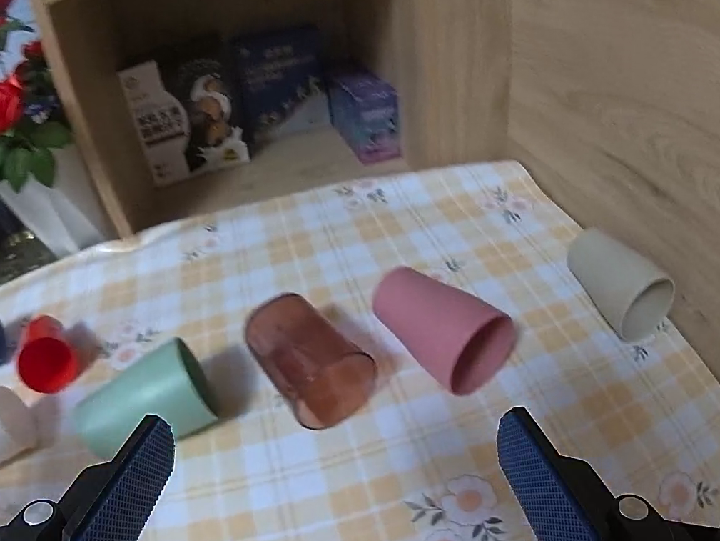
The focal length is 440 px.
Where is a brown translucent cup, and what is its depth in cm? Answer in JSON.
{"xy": [328, 369], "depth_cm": 29.2}
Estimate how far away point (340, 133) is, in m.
0.760
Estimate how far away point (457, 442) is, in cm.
30.9
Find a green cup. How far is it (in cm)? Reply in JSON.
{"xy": [165, 384], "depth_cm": 29.9}
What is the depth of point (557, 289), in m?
0.404
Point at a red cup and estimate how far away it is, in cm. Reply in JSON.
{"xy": [46, 359], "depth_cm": 38.5}
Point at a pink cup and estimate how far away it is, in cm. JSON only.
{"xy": [463, 339], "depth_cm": 29.5}
